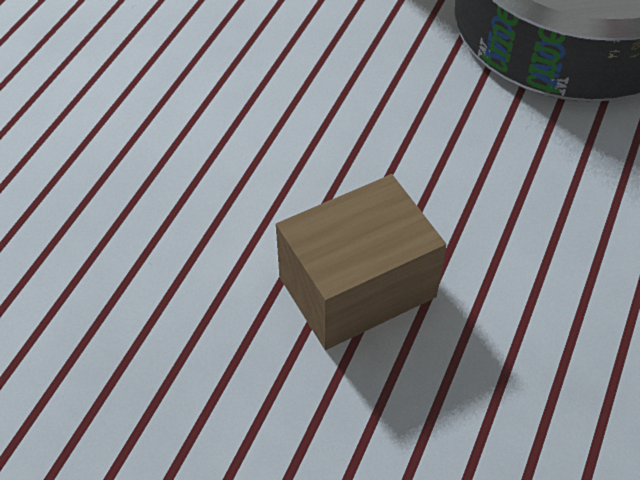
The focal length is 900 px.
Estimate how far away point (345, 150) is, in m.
0.29
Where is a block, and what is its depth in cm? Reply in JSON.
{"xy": [359, 260], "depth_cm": 23.3}
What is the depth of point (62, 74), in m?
0.31
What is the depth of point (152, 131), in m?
0.29
